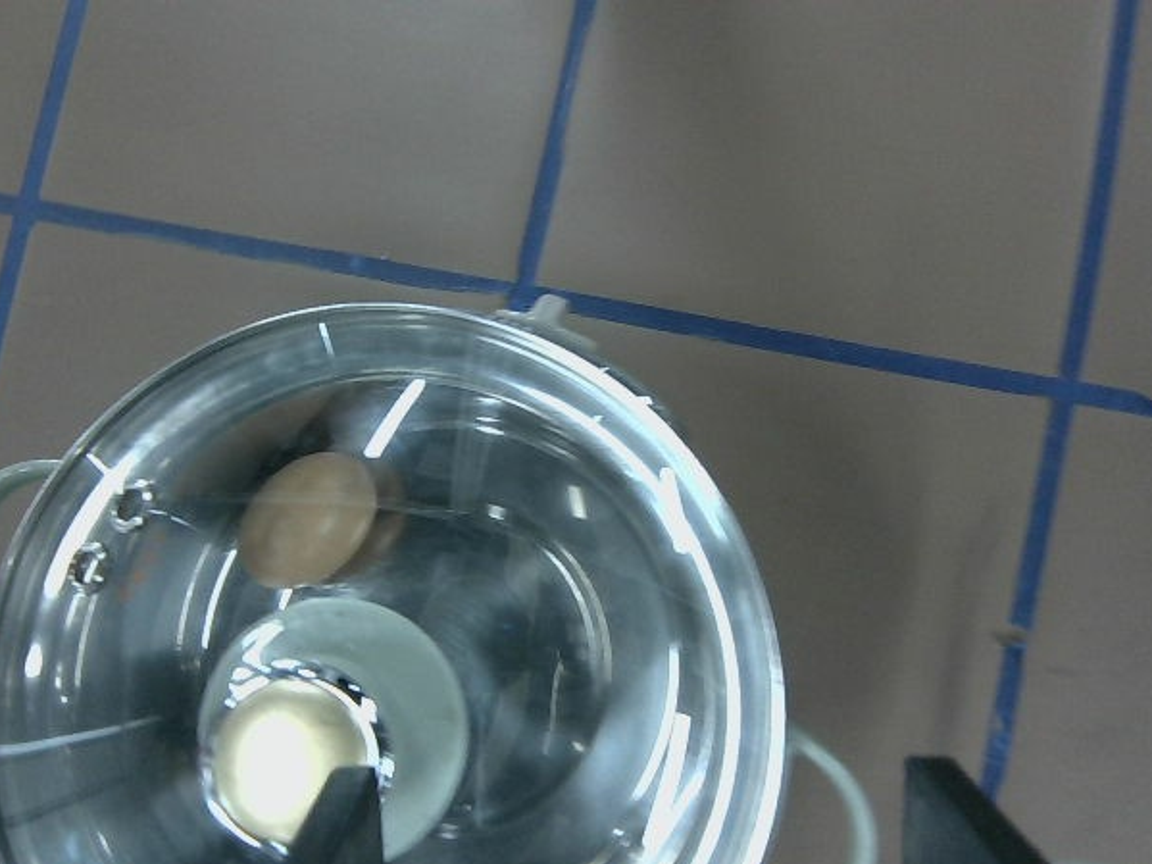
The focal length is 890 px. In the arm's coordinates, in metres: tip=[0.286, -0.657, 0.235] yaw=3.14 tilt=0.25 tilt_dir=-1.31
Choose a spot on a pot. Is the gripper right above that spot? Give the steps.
Pot: pixel (397, 539)
Spot straight below the gripper: (637, 679)
Offset right in the picture ≈ -0.093 m
Offset up in the picture ≈ 0.054 m
Picture right, in the arm's axes = (cos(yaw), sin(yaw)) = (cos(3.14), sin(3.14)) = (-1.000, 0.002)
Picture up, in the arm's axes = (-sin(yaw), cos(yaw)) = (-0.002, -1.000)
Move = offset right · picture right + offset up · picture up = -0.093 · (-1.000, 0.002) + 0.054 · (-0.002, -1.000) = (0.093, -0.054) m
Goal = tip + move = (0.286, -0.657) + (0.093, -0.054) = (0.379, -0.711) m
Length of the move = √(0.093² + (-0.054)²) = 0.108 m
Lined up (within 0.02 m)? 0.108 ≥ 0.02, so no
